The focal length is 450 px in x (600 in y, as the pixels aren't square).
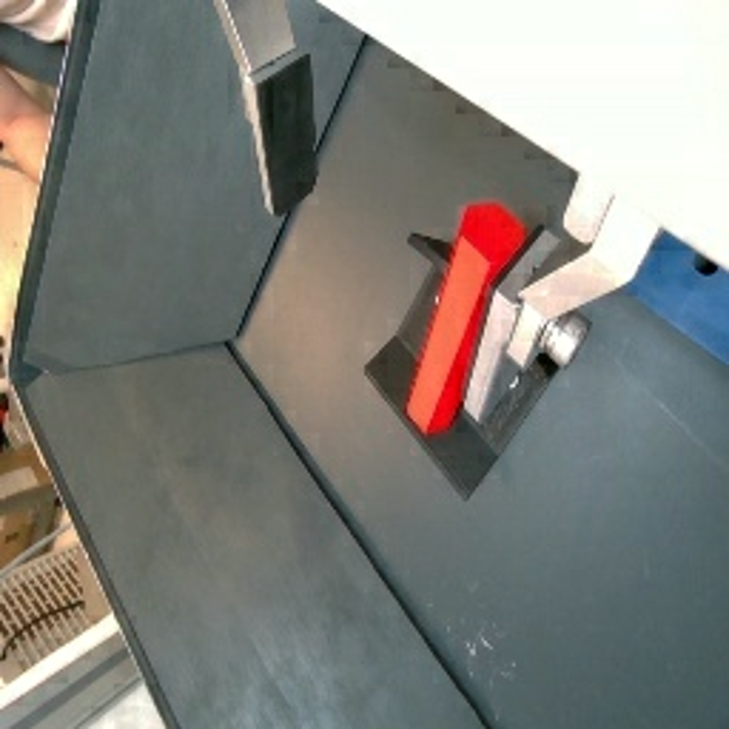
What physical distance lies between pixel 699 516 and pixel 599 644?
0.104 metres

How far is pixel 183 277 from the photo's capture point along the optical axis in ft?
1.567

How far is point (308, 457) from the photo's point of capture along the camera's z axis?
0.480m

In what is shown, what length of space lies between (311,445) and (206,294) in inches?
6.69

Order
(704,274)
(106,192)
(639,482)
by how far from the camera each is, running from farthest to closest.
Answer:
(106,192), (639,482), (704,274)

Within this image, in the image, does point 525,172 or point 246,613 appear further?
point 246,613

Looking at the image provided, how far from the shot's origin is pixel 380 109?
1.318 ft

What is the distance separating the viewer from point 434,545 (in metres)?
0.408

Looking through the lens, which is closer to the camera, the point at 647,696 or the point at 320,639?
the point at 647,696

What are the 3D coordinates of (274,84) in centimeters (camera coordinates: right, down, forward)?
(-2.4, -6.3, 13.2)

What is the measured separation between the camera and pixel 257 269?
48.0 cm

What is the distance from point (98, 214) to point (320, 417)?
27.1 cm

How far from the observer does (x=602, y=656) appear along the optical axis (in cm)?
34.1

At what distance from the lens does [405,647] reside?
1.337ft

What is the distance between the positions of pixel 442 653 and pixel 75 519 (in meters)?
0.384

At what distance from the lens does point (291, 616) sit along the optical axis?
41.8 cm

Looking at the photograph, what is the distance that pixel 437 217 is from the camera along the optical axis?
1.255ft

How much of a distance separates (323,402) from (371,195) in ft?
0.535

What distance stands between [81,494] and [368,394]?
0.311 metres

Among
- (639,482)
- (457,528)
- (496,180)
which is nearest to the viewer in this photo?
(639,482)

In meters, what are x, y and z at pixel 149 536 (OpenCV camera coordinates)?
(-0.208, 0.130, 0.444)

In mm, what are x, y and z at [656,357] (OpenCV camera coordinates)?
(210, -4, 308)

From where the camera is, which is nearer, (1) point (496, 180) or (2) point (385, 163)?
(1) point (496, 180)
